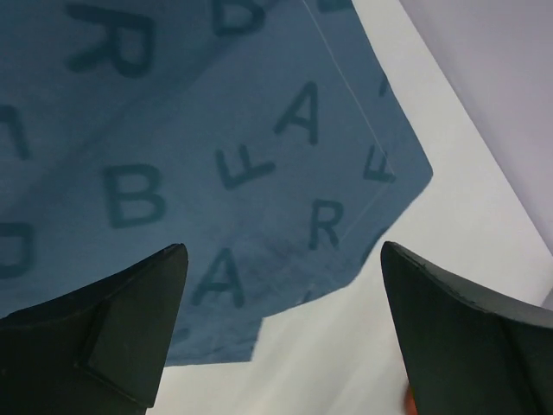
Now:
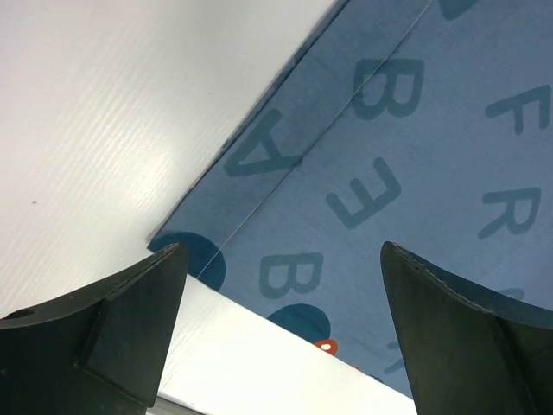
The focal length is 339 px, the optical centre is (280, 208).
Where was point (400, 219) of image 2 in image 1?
hidden
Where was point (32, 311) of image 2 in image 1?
on the gripper
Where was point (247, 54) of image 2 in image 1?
out of view
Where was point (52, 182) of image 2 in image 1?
out of view
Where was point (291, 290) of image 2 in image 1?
out of view
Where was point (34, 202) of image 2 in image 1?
out of view
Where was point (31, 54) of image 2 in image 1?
out of view
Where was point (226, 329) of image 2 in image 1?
out of view
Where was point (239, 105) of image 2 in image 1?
out of view
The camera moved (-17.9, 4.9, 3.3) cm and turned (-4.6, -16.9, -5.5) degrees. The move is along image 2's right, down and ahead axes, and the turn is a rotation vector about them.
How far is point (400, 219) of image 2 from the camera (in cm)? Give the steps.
Same point in image 1: hidden, so can't triangulate
Depth ≈ 29.9 cm
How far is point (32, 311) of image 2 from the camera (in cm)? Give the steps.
Same point in image 1: it moves with the camera, so can't triangulate
Depth ≈ 7.5 cm
